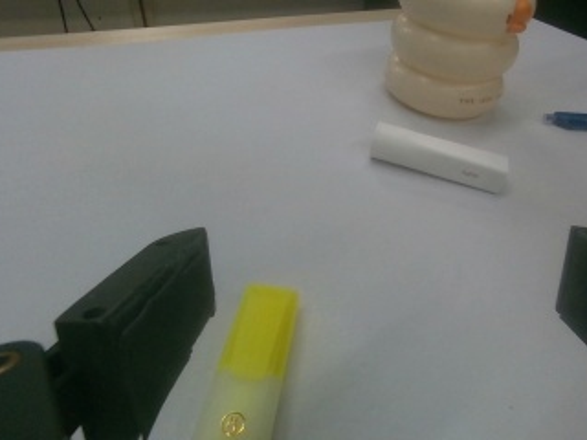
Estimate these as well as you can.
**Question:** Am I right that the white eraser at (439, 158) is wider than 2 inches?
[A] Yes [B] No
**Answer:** B

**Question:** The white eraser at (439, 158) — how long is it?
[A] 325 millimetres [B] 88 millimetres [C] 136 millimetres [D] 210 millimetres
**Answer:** B

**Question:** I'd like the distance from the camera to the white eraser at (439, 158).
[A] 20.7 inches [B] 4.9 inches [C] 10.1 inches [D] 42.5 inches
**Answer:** C

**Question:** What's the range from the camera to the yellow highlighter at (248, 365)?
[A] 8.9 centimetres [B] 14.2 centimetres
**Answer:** B

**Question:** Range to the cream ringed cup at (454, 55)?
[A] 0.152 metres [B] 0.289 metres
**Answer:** B

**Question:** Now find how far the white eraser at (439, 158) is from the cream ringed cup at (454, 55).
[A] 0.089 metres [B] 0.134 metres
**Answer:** A

